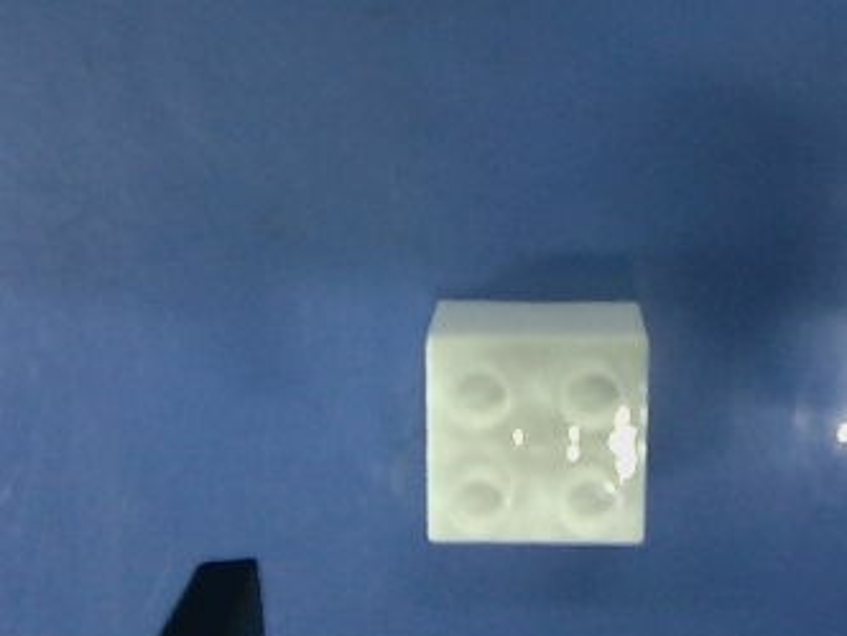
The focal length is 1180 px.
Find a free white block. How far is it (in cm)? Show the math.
Position in the image: (539, 386)
Edges: (537, 305), (537, 542)
Apparent span = 542 - 305 = 237 px
Real span: about 3.6 cm
Distance from the camera = focal length * real span / apparent span = 1180 * 3.6 / 237 = 17.9 cm
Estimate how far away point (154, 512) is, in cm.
20.3
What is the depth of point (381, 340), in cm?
19.7
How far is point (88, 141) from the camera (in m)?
0.193
